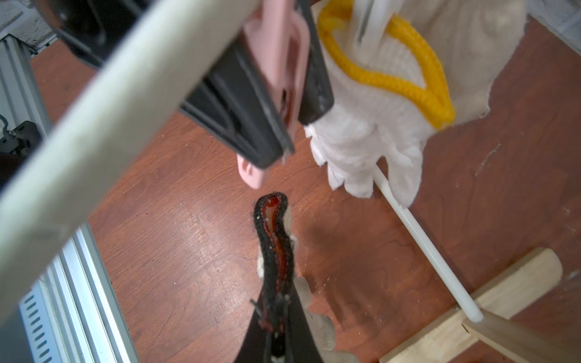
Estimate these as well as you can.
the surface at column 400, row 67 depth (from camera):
8 cm
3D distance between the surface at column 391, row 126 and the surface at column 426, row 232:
22 cm
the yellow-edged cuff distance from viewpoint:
8 cm
